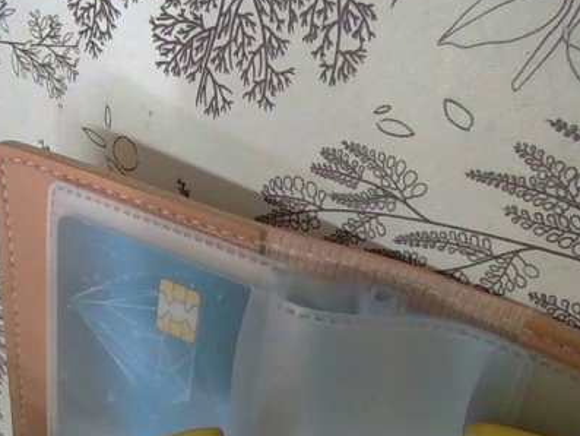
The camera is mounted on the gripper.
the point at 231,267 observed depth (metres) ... 0.10
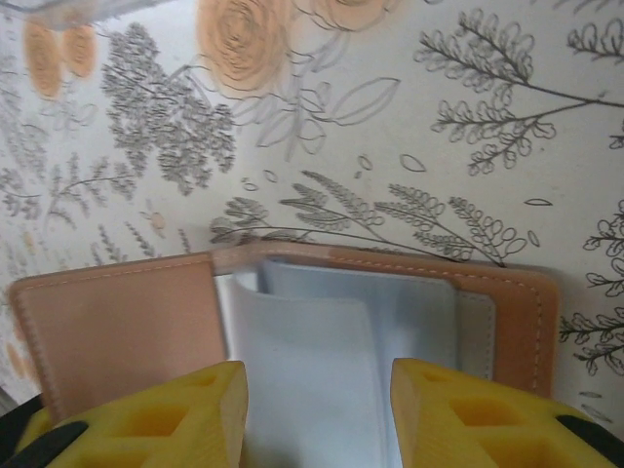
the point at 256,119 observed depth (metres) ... 0.12
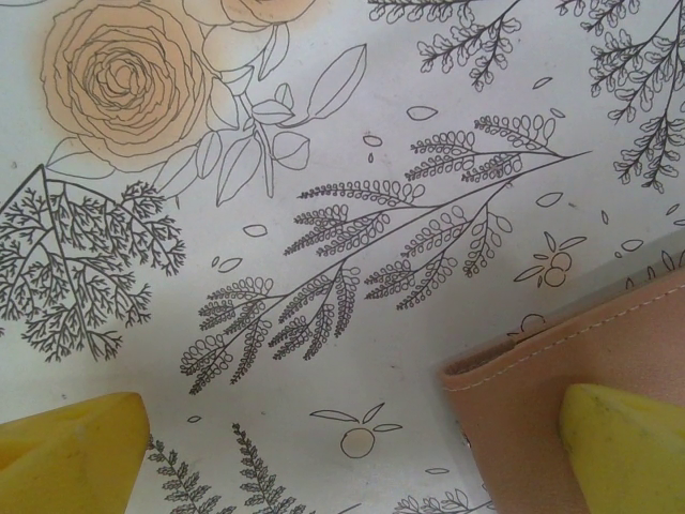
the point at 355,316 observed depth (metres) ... 0.10
